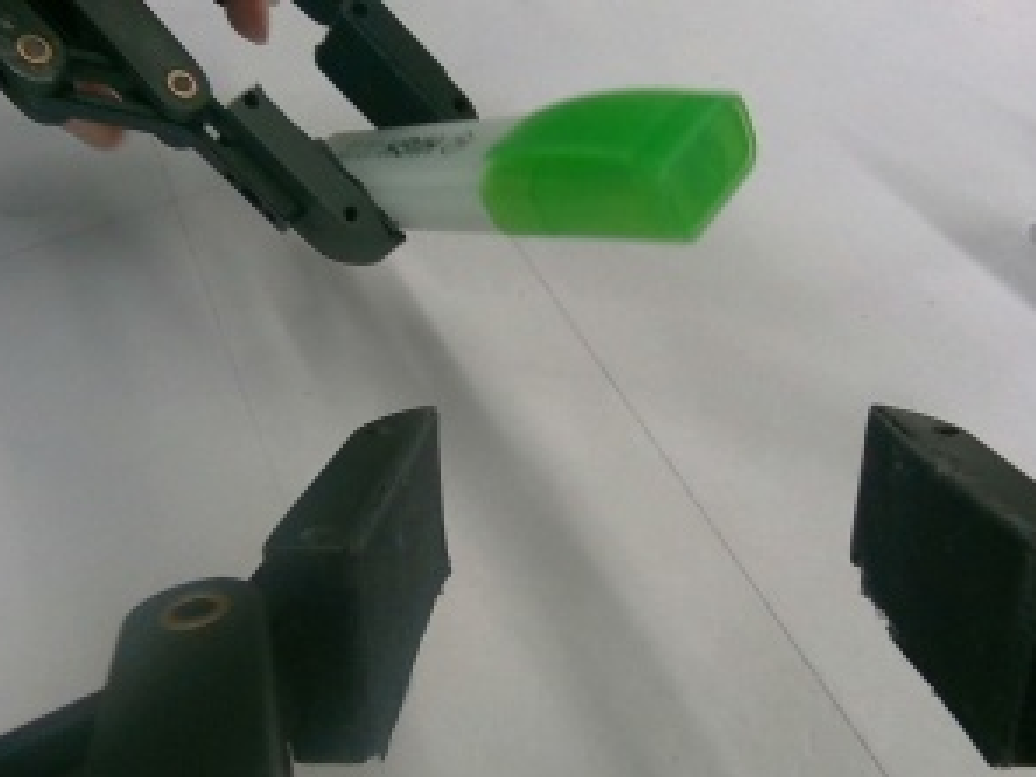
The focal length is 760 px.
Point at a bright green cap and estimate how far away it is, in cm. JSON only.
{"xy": [624, 166], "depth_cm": 11.5}
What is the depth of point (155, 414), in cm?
20.8
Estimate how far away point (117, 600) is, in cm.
18.0
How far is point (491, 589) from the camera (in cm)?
18.1
